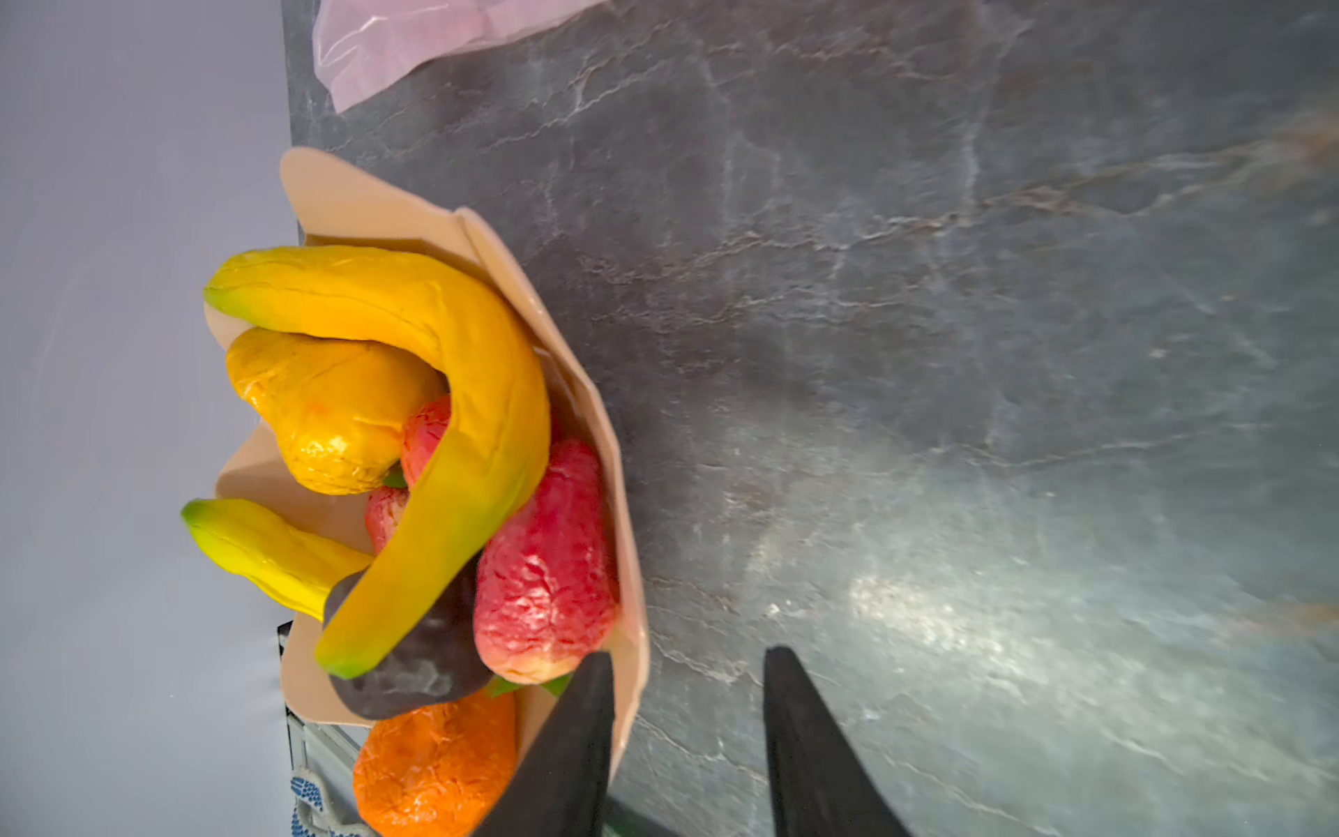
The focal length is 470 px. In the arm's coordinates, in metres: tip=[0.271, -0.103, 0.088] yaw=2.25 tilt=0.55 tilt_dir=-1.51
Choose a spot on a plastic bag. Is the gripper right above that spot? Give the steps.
Plastic bag: pixel (374, 39)
Going straight down, the gripper lands at: (770, 535)
Gap right in the picture ≈ -0.166 m
Gap up in the picture ≈ 0.178 m
Picture right, in the arm's axes = (cos(yaw), sin(yaw)) = (cos(2.25), sin(2.25)) = (-0.628, 0.778)
Picture up, in the arm's axes = (-sin(yaw), cos(yaw)) = (-0.778, -0.628)
Move = gap right * picture right + gap up * picture up = -0.166 * (-0.628, 0.778) + 0.178 * (-0.778, -0.628) = (-0.034, -0.241) m
New position = tip + move = (0.271, -0.103) + (-0.034, -0.241) = (0.237, -0.344) m
Length of the move = sqrt((-0.034)^2 + (-0.241)^2) = 0.243 m
Lined up (within 0.02 m)? 0.243 >= 0.02, so no
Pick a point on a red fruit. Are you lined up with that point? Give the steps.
Red fruit: pixel (546, 602)
Going straight down, the gripper lands at: (770, 535)
Gap right in the picture ≈ -0.045 m
Gap up in the picture ≈ -0.002 m
Picture right, in the arm's axes = (cos(yaw), sin(yaw)) = (cos(2.25), sin(2.25)) = (-0.628, 0.778)
Picture up, in the arm's axes = (-sin(yaw), cos(yaw)) = (-0.778, -0.628)
Move = gap right * picture right + gap up * picture up = -0.045 * (-0.628, 0.778) + (-0.002) * (-0.778, -0.628) = (0.030, -0.034) m
New position = tip + move = (0.271, -0.103) + (0.030, -0.034) = (0.301, -0.137) m
Length of the move = sqrt(0.030^2 + (-0.034)^2) = 0.045 m
Lined up (within 0.02 m)? 0.045 >= 0.02, so no
